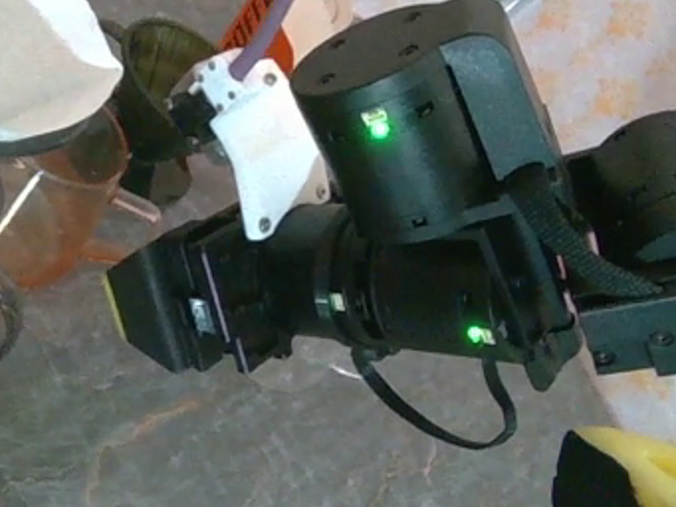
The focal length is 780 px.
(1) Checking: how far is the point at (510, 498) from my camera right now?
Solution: 638 mm
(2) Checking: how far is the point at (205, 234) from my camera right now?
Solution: 325 mm
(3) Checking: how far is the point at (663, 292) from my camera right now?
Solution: 236 mm
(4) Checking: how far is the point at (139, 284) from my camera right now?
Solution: 332 mm
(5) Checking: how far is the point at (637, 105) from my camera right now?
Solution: 923 mm
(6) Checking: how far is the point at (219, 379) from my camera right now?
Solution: 483 mm
